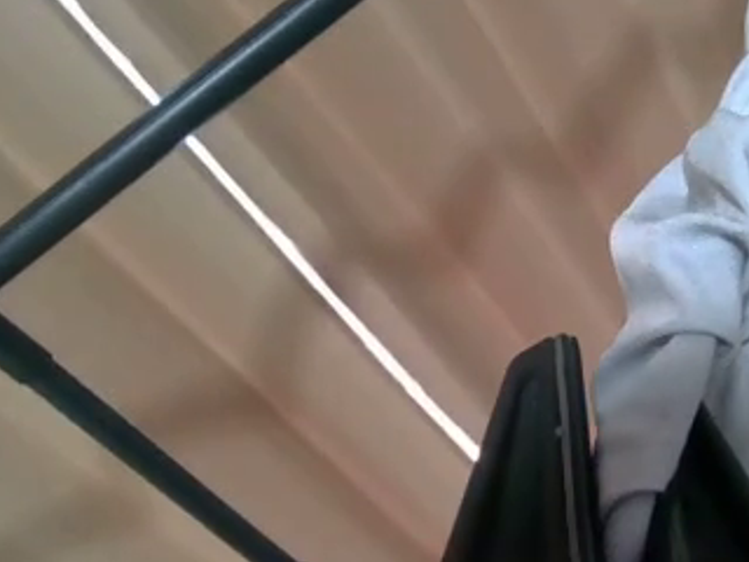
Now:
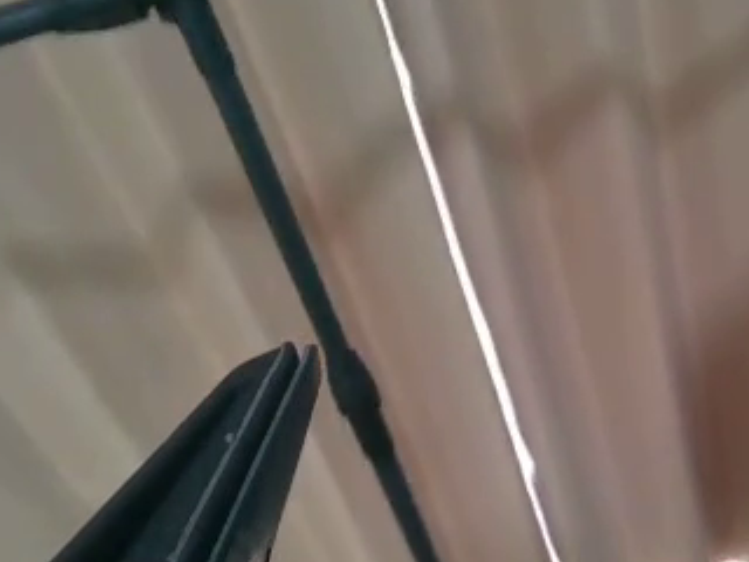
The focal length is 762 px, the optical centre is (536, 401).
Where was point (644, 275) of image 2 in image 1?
[608, 327]
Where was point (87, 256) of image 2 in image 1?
[48, 526]
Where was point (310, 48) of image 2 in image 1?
[176, 251]
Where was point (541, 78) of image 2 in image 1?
[421, 182]
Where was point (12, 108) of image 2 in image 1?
out of view
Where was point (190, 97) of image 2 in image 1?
[80, 345]
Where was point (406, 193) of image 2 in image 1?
[329, 348]
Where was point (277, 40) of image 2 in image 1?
[142, 257]
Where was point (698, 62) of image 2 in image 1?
[577, 99]
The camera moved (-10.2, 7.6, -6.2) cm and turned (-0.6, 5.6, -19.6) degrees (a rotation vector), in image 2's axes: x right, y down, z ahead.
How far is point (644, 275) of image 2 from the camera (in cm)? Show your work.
Same point in image 1: (608, 327)
Lens distortion: small
Without the rotation = (608, 327) rotated by (0.6, -5.6, 19.6) degrees = (557, 335)
Parallax in x = 557 - 644 = -87 px
Pixels from centre = 557 - 536 = 21 px
Depth = (focal length × move right - pixels from centre × move ahead) / parallax = (762 × (-10.2) - 21 × (-6.2)) / (-87) = (-7772.4 - (-130.2)) / (-87) = -7642.2 / (-87) = 87.8 cm
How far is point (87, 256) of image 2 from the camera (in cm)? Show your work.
Same point in image 1: (48, 526)
Lens distortion: small
Without the rotation = (48, 526) rotated by (0.6, -5.6, 19.6) degrees = (-77, 330)
Parallax in x = -77 - 87 = -164 px
Pixels from centre = -77 - 536 = -613 px
Depth = (focal length × move right - pixels from centre × move ahead) / parallax = (762 × (-10.2) - (-613) × (-6.2)) / (-164) = (-7772.4 - 3800.6) / (-164) = -11573 / (-164) = 70.6 cm
